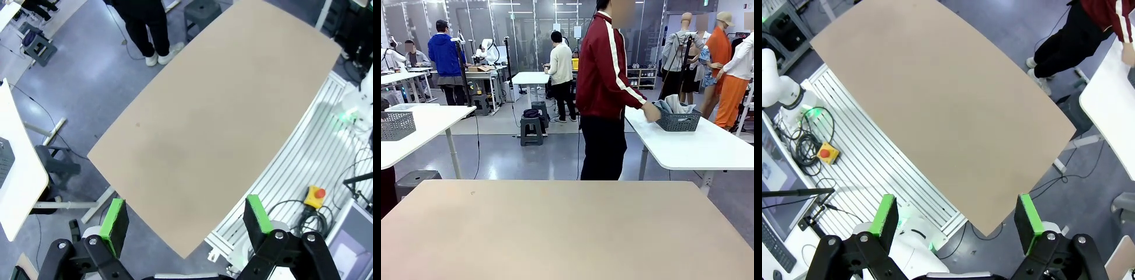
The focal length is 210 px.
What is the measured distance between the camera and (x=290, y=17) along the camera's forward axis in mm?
862

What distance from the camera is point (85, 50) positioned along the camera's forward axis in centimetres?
229.2

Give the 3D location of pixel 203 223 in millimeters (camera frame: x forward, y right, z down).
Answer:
(720, 63, 283)

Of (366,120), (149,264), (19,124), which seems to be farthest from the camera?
(149,264)

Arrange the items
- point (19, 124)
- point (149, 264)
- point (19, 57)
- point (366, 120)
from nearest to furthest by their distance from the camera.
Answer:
point (366, 120) < point (19, 124) < point (149, 264) < point (19, 57)

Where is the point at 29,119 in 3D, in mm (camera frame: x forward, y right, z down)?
(2226, -2027, -319)

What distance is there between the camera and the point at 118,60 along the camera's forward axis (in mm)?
2116

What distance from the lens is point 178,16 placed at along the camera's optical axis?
83.41 inches

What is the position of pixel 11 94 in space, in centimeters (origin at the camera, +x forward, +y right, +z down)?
(116.1, -129.5, -36.4)

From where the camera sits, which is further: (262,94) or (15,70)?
(15,70)

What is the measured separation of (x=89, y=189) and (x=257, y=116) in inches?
65.81

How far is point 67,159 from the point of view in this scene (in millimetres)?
1918

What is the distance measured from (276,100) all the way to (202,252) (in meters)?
1.296

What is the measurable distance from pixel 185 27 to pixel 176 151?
1485 millimetres

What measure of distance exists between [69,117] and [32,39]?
4.402 feet

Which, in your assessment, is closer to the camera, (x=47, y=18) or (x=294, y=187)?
(x=294, y=187)

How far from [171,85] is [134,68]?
1350 millimetres

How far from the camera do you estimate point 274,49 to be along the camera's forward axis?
833 millimetres

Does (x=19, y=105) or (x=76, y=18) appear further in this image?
(x=76, y=18)

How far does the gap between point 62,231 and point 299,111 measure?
2207mm

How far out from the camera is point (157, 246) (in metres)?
1.595

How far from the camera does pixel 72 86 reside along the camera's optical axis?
217.1cm

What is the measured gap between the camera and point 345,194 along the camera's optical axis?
75.2 centimetres
